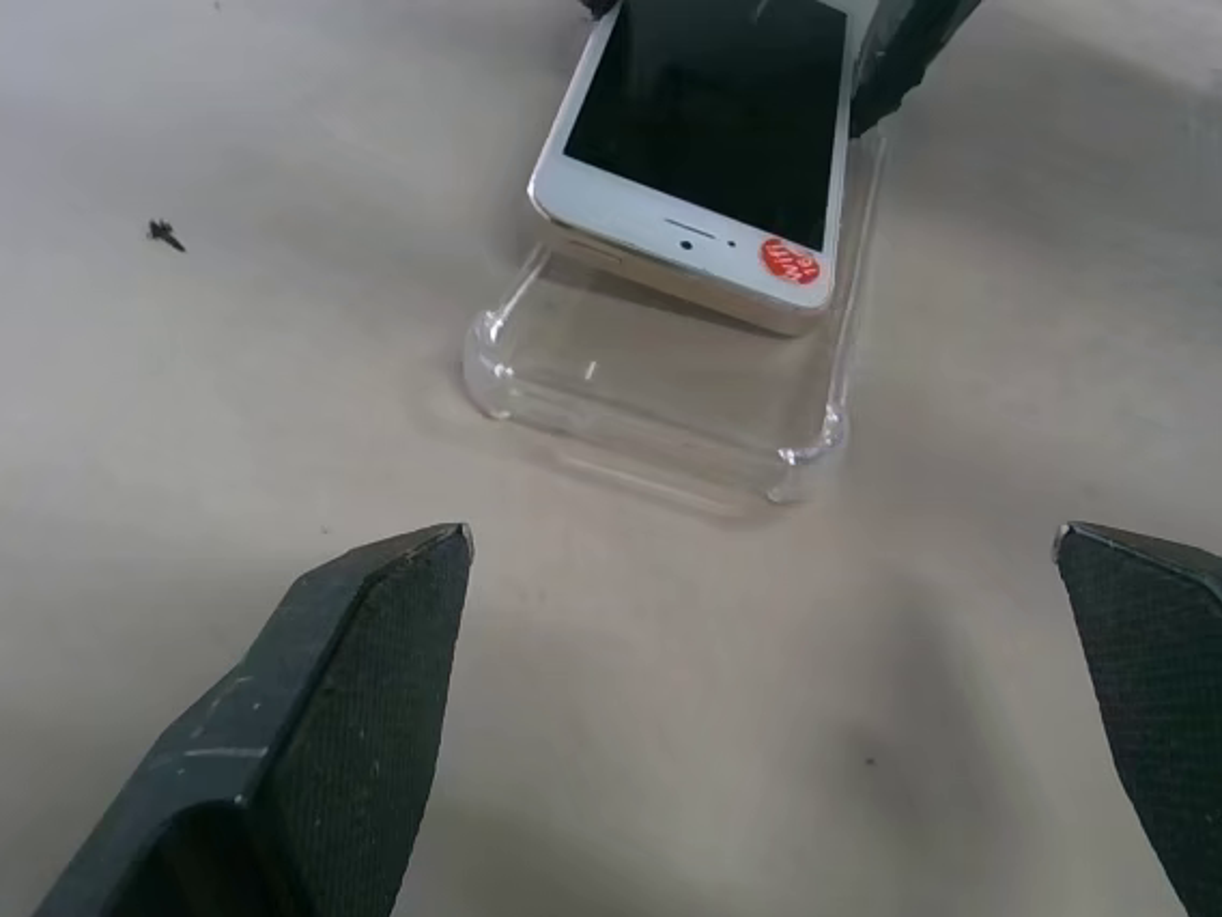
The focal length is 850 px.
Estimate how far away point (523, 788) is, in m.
0.097
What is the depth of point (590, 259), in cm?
14.4
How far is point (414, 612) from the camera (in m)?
0.080
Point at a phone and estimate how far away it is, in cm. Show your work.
Position in the image: (691, 171)
Edge pixels: (544, 144), (844, 170)
Size in pixels = √((844 - 544)² + (170 - 144)²) = 301 px
True size ≈ 5.7 cm
Distance = focal length × true size / size in pixels = 850 × 5.7 / 301 = 16.1 cm
